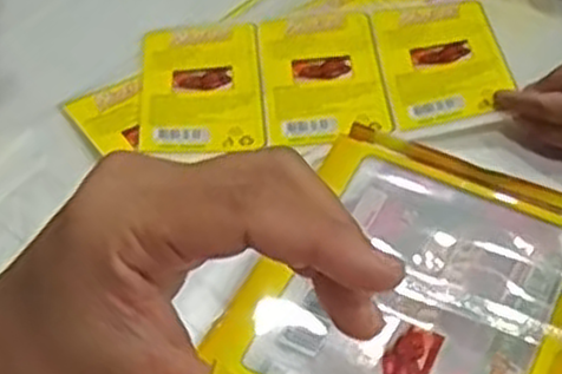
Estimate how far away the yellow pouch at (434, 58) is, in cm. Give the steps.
Endpoints: (381, 73), (500, 47)
Actual size ≈ 8.6 cm
Size in pixels = √((500 − 381)² + (73 − 47)²) = 122 px
Focal length ≈ 890 px
Distance from the camera = focal length × actual size / size in pixels = 890 × 8.6 / 122 = 62.7 cm
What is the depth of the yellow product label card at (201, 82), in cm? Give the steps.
Endpoints: (201, 26), (201, 156)
Actual size ≈ 9.1 cm
Size in pixels = 156 − 26 = 130 px
Distance from the camera = focal length × actual size / size in pixels = 890 × 9.1 / 130 = 62.3 cm
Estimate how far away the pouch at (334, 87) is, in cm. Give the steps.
Endpoints: (261, 80), (383, 81)
Actual size ≈ 8.5 cm
Size in pixels = √((383 − 261)² + (81 − 80)²) = 122 px
Distance from the camera = focal length × actual size / size in pixels = 890 × 8.5 / 122 = 62.0 cm
